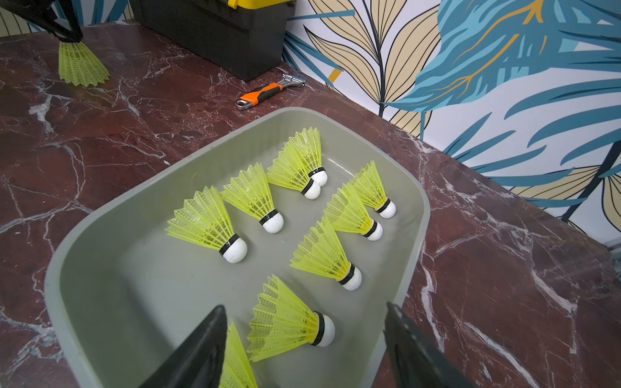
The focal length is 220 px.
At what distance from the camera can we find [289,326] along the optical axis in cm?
18.6

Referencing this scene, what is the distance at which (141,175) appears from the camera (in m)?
0.29

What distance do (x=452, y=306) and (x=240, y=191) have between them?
301 mm

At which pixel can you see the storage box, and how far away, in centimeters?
(140, 295), 21.1 centimeters

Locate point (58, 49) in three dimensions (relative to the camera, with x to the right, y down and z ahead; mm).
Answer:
(-457, -244, 402)

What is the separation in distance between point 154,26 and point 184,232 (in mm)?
535

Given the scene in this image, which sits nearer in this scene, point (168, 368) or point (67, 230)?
point (168, 368)

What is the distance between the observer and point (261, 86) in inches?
18.90

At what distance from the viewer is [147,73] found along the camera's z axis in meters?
0.42

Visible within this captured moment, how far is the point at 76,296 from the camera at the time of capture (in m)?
0.16

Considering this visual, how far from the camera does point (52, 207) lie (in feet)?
0.80

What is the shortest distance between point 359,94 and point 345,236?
1.266ft

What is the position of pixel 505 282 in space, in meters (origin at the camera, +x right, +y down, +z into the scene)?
(0.294, 0.124, 0.319)

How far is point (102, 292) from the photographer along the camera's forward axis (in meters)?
0.19

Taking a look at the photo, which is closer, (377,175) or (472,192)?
(377,175)

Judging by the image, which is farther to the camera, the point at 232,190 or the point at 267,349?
the point at 232,190

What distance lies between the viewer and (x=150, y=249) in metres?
0.24

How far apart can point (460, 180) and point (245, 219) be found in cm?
42.3
